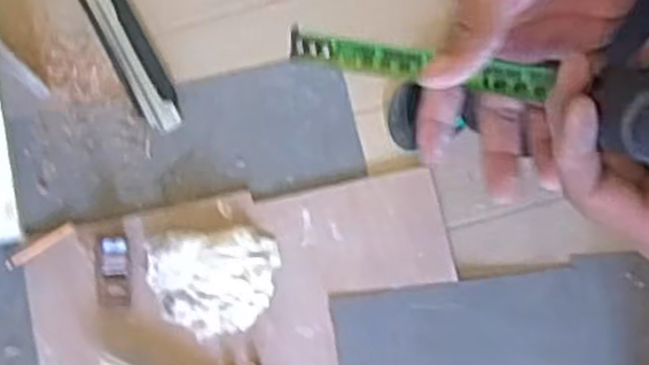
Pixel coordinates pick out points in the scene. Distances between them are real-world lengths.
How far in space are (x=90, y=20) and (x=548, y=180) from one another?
3.157 ft

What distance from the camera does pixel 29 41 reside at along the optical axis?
49.73 inches

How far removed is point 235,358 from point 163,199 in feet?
0.809

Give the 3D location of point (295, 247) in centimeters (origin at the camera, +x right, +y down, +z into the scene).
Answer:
(-4.2, 9.1, 122.1)

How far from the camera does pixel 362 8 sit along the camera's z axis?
129.0 cm

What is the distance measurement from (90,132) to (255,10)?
11.83 inches

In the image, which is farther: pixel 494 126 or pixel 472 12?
pixel 494 126

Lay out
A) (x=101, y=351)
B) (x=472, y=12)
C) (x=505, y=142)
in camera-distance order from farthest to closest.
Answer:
(x=101, y=351), (x=505, y=142), (x=472, y=12)

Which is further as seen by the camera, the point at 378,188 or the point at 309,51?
the point at 378,188

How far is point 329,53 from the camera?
1.552 ft

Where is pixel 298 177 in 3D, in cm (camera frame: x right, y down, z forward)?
(-3.8, -0.7, 123.9)

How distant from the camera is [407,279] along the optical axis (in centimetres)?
122.7

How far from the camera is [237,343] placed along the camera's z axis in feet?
3.916

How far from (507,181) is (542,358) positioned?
30.91 inches

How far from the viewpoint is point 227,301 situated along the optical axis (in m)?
1.199

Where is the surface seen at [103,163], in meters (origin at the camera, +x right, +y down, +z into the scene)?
(-0.319, -0.027, 1.239)

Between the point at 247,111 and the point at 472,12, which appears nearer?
the point at 472,12

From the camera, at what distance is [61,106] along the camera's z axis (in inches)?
49.19

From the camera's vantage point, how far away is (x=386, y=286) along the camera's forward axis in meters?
1.222

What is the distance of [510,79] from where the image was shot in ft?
1.476

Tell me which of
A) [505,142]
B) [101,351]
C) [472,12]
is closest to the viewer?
[472,12]

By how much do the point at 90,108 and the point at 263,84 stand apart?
25.5 cm

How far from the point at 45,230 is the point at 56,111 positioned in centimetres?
17.4
